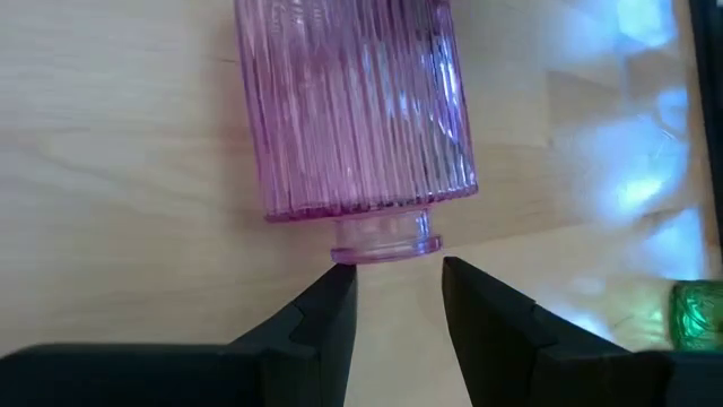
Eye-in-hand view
Of the two, pixel (519, 195) and pixel (404, 189), the farther is pixel (519, 195).
Seen from the camera, pixel (357, 241) lies at a depth of 10 cm.
From the viewpoint of this photo, pixel (494, 236) is 18 cm away.
The Euclidean distance from pixel (404, 189) to pixel (519, 195) measures 12 cm.
